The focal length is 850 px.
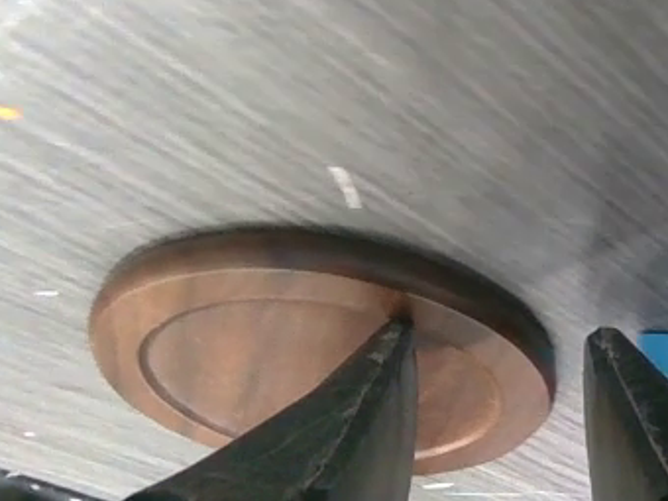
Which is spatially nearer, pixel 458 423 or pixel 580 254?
pixel 580 254

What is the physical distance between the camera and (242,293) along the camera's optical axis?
148mm

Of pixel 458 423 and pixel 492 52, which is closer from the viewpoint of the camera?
pixel 492 52

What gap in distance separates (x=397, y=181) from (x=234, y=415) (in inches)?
3.08

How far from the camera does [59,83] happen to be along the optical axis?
0.123 metres

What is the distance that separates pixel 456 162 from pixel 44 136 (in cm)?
6.0

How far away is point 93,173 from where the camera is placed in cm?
13.9

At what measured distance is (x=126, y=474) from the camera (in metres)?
0.256

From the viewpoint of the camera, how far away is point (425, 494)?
23.7cm

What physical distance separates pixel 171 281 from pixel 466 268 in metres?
0.049

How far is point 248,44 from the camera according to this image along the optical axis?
0.109m

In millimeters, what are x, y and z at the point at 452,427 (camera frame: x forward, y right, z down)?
(173, 25, 36)

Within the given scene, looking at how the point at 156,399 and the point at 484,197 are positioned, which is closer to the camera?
the point at 484,197

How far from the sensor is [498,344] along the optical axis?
0.147m

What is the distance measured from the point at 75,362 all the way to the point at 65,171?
0.229 ft

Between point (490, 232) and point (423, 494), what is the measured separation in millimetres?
126

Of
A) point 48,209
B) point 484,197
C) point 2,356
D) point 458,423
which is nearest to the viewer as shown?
point 484,197

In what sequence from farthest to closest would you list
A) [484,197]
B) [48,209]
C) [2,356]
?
[2,356], [48,209], [484,197]

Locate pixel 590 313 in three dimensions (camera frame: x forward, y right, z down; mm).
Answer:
(147, 46, 11)

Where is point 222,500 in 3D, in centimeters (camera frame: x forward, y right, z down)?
(7.5, -0.9, 2.1)

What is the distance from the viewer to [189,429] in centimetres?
19.2

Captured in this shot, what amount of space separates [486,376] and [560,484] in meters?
0.079

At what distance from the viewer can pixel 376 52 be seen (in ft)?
0.348
